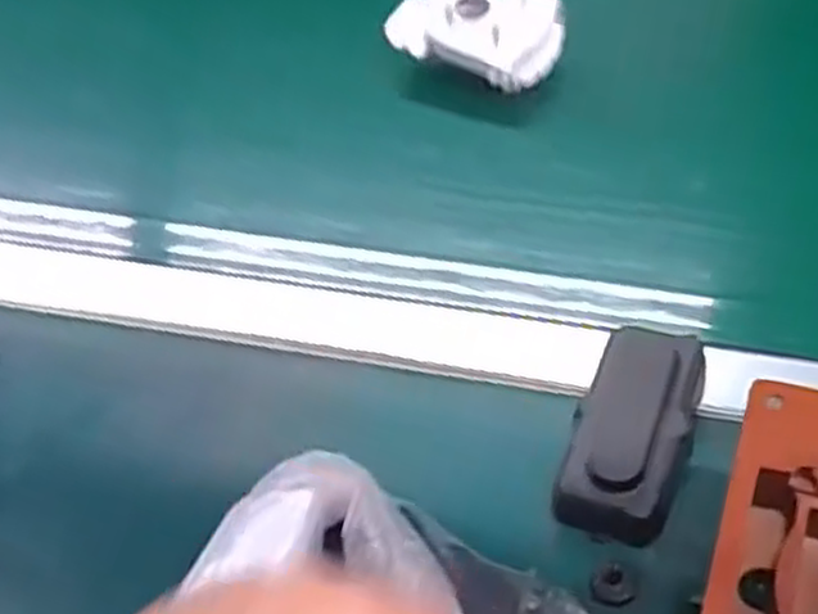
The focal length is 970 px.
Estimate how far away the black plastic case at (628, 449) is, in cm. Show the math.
Opposite edges: (662, 333), (602, 536)
Actual size: about 9.8 cm
Size in pixels = sqrt((662 - 602)^2 + (536 - 333)^2) = 212 px
Distance = focal length * actual size / size in pixels = 970 * 9.8 / 212 = 44.8 cm
